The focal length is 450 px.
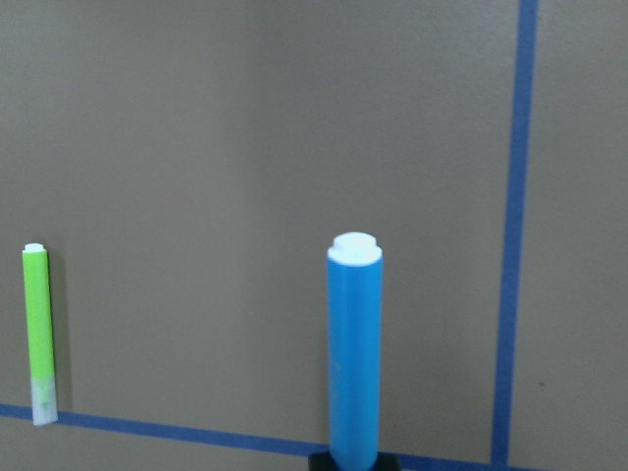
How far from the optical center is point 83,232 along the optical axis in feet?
1.08

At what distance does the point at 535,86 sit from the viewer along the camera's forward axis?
0.26 meters

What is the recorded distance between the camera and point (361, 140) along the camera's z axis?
0.29 metres

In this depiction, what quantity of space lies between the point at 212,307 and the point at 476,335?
17.2 cm

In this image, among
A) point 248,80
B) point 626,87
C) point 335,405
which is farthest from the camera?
point 248,80

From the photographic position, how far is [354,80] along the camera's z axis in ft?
0.94

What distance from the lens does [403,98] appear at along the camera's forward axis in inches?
11.02

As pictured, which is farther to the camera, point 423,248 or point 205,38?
point 205,38

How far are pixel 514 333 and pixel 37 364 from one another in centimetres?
32.7

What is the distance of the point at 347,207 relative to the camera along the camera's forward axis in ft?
0.95

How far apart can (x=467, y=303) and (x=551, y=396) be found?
0.07 m

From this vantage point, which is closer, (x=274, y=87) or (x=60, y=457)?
(x=274, y=87)

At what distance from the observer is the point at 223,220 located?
0.31 meters

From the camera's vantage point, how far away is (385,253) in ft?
0.93

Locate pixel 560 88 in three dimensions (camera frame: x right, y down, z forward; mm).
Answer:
(142, -84, 260)

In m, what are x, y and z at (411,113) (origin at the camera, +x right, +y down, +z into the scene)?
(0.060, -0.074, 0.279)

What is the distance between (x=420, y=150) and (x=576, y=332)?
13.9 cm

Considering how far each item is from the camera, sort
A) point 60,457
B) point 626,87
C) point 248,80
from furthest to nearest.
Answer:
1. point 60,457
2. point 248,80
3. point 626,87

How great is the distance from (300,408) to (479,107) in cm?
22.0

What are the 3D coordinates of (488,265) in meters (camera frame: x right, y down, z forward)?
(0.104, 0.019, 0.271)

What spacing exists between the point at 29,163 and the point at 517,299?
1.164 feet

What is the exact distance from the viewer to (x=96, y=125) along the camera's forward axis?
327mm
